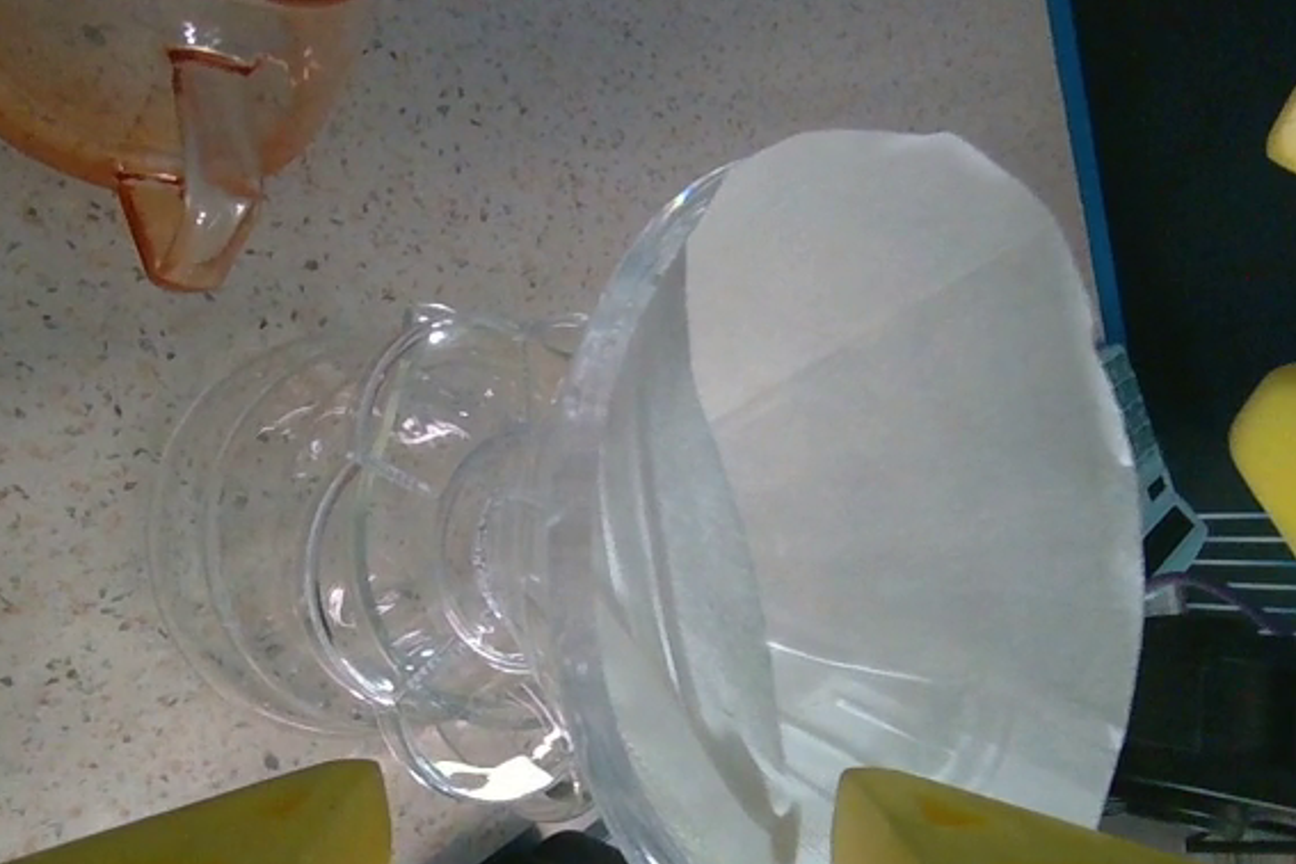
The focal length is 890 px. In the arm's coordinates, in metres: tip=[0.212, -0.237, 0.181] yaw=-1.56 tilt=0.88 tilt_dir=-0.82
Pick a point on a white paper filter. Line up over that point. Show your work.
White paper filter: at (894, 396)
Where the gripper would land: (608, 812)
Offset right in the image ~ 0.062 m
Offset up in the image ~ 0.051 m
Image right, in the arm's axes = (cos(yaw), sin(yaw)) = (cos(-1.56), sin(-1.56)) = (0.011, -1.000)
Image up, in the arm's axes = (-sin(yaw), cos(yaw)) = (1.000, 0.011)
Move = offset right * image right + offset up * image up = 0.062 * (0.011, -1.000) + 0.051 * (1.000, 0.011) = (0.052, -0.061) m
Target = tip + move = (0.212, -0.237) + (0.052, -0.061) = (0.264, -0.298) m
Distance to move = sqrt(0.052**2 + (-0.061)**2) = 0.080 m
Lined up before the move (within 0.02 m)? 0.080 >= 0.02, so no
